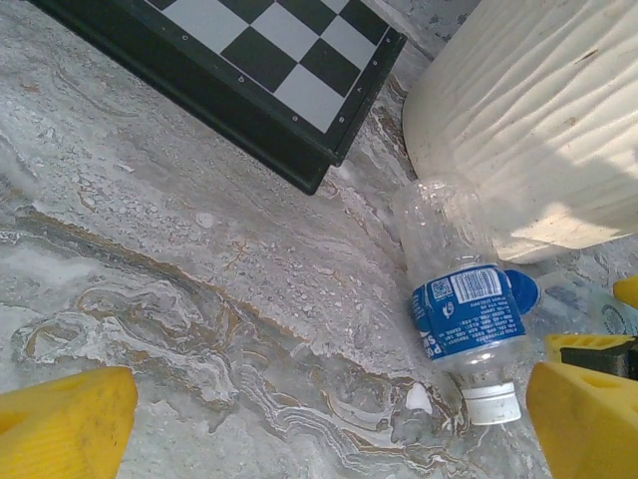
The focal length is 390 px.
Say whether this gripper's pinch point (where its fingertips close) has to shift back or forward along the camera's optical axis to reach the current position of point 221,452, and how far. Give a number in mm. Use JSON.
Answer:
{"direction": "forward", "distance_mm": 99}

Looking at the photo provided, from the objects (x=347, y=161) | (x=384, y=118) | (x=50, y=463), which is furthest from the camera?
(x=384, y=118)

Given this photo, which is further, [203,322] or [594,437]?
[203,322]

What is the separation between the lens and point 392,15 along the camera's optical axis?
1.420ft

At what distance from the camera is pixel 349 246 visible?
27.9 centimetres

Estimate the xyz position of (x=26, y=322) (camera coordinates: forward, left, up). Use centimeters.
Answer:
(17.6, 13.5, -3.8)

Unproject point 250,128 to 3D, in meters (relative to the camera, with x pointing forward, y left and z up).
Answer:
(0.254, 0.048, 0.073)

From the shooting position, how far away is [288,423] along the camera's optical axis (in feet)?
0.697

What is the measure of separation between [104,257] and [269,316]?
0.094 meters

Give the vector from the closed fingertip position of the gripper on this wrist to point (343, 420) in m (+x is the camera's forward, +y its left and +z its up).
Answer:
(0.134, -0.010, -0.070)

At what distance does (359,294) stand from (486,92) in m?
0.171

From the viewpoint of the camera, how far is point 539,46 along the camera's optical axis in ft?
0.793

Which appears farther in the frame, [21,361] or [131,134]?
[131,134]

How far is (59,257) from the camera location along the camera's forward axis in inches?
7.55

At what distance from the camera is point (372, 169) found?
321 mm

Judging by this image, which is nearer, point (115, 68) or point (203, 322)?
point (203, 322)

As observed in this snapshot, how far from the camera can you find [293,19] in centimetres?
28.2

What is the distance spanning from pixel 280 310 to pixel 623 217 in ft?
0.748

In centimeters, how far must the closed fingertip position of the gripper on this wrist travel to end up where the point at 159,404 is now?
13.2

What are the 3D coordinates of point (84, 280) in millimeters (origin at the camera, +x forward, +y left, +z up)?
(193, 119, -20)

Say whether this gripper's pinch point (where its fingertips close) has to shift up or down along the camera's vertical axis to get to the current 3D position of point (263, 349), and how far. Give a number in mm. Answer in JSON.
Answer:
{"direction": "down", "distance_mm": 27}

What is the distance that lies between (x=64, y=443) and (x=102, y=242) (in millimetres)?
155

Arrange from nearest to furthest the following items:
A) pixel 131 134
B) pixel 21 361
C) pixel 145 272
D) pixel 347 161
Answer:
pixel 21 361, pixel 145 272, pixel 131 134, pixel 347 161

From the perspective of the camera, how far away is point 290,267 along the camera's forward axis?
9.85 inches

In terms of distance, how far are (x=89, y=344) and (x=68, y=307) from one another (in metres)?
0.021

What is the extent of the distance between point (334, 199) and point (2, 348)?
0.206 meters

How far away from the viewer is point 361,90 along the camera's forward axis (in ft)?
0.947
